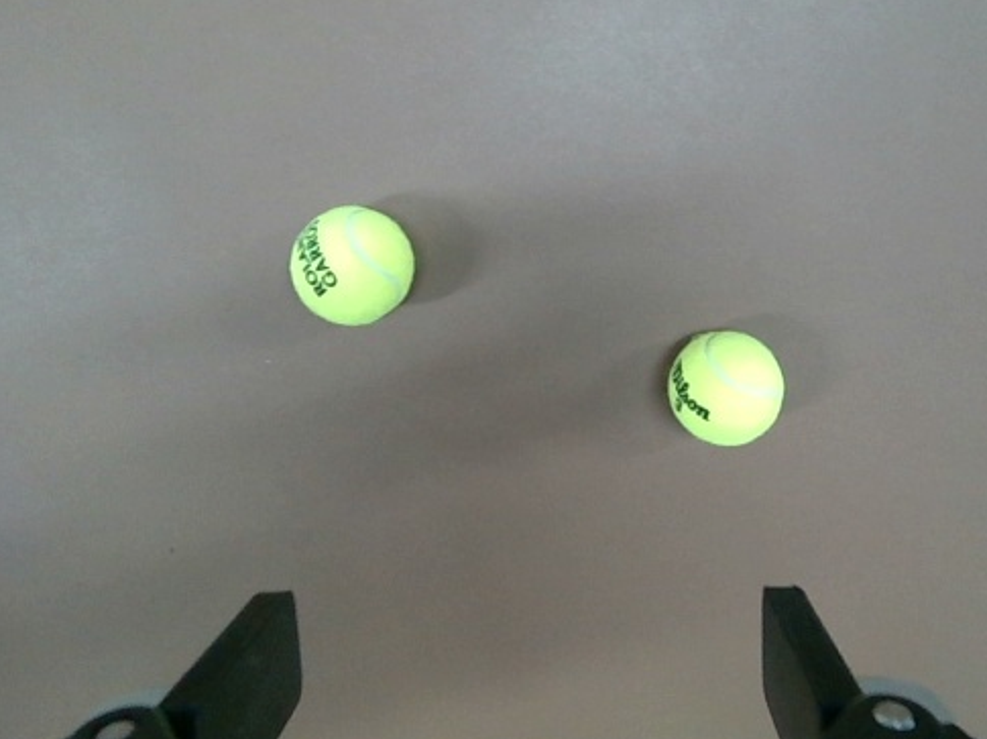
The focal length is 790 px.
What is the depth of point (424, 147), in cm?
46.9
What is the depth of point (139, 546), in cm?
52.9
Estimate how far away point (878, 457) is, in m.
0.52
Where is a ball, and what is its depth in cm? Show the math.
Location: (355, 257)
Endpoints: (289, 265), (414, 265)
Apparent size = 414 - 289 = 125 px
Real size ≈ 6.7 cm
Depth = focal length · real size / apparent size = 790 · 6.7 / 125 = 42.3 cm
